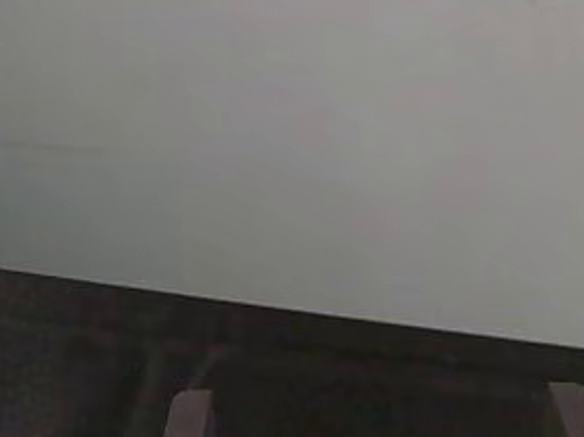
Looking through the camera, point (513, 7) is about 0.642m away.
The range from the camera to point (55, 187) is 0.770m.
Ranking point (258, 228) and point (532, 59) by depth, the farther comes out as point (258, 228).
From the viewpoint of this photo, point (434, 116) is 0.692m away.
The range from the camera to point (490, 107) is 0.681m.
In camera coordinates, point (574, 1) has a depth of 0.633m.
